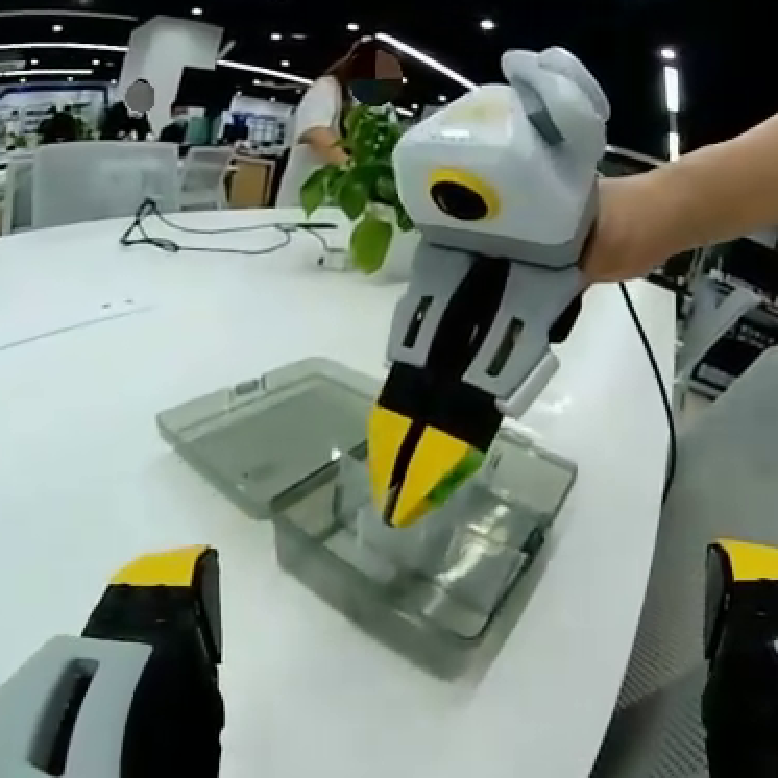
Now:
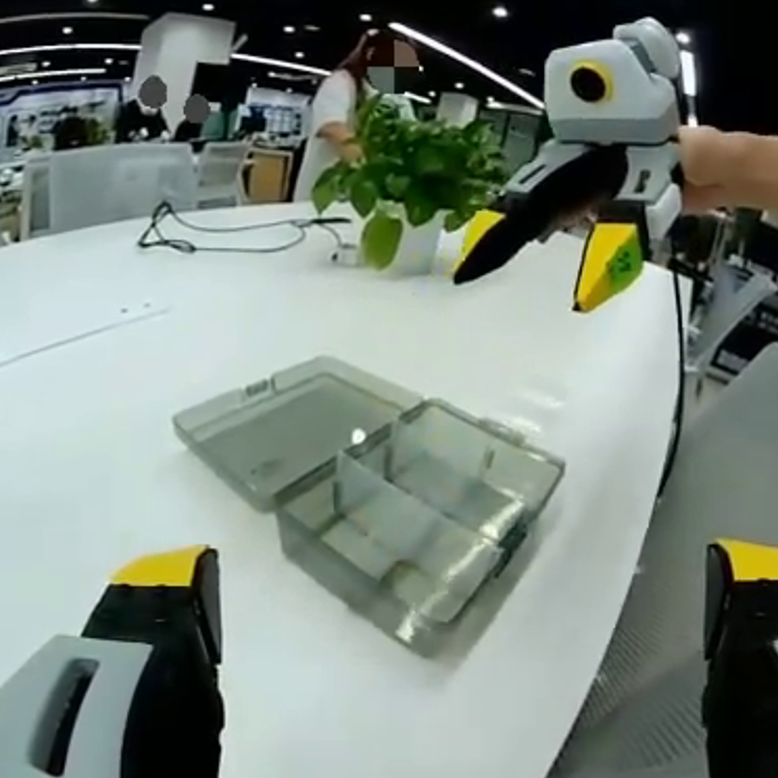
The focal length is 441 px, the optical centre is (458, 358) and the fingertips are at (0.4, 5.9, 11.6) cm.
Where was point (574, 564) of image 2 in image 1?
[590, 572]
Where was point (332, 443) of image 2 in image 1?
[328, 446]
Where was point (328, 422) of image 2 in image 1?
[323, 424]
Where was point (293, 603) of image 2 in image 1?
[291, 615]
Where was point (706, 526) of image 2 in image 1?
[712, 529]
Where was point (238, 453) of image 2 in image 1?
[229, 456]
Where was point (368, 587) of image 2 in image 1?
[376, 597]
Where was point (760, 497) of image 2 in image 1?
[768, 499]
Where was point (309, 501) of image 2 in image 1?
[308, 506]
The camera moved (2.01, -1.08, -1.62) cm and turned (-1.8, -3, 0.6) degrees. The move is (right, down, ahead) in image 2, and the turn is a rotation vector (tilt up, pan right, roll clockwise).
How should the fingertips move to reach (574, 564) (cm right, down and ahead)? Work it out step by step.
Same point in image 1: (590, 572)
Lens distortion: noticeable, but triangulation still works here
With the camera's turn undone = (590, 572) rotated by (1.8, 3, -0.6) degrees = (616, 557)
Disparity in x = 616 - 574 = 42 px
Pixels from centre = 616 - 458 = 158 px
Depth = (focal length × move right - pixels from centre × move ahead) / disparity = (441 × 2.01 - 158 × (-1.62)) / 42 = (886.41 - (-255.96)) / 42 = 1142.37 / 42 = 27.2 cm
Right of the camera ≈ 7.9 cm
Down from the camera ≈ 14.2 cm
Offset = (right, down, depth) - fingertips = (7.9, 14.2, 27.2) - (0.4, 5.9, 11.6) = (7.5, 8.3, 15.6) cm
Would the fingertips close on that exact spot? no
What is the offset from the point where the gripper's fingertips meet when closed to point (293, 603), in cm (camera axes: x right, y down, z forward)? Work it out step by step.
Same point in image 1: (291, 615)
Lens distortion: too large to triangulate
Depth by eye ≈ 20.1 cm
Right of the camera ≈ -9.1 cm
Down from the camera ≈ 13.4 cm
Offset = (right, down, depth) - fingertips = (-9.1, 13.4, 20.1) - (0.4, 5.9, 11.6) = (-9.5, 7.5, 8.5) cm
Would the fingertips close on that exact spot? no
